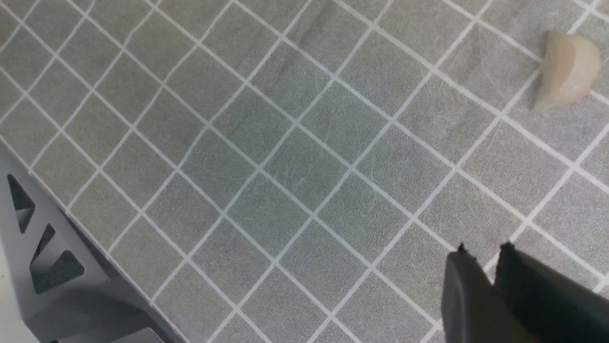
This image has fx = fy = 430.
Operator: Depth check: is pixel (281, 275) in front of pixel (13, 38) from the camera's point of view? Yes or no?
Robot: yes
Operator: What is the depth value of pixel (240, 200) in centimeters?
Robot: about 28.9cm
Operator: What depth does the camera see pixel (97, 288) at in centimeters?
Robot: about 48.7cm
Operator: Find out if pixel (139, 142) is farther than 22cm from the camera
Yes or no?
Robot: yes
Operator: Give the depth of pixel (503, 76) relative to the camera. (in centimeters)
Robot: about 25.7cm
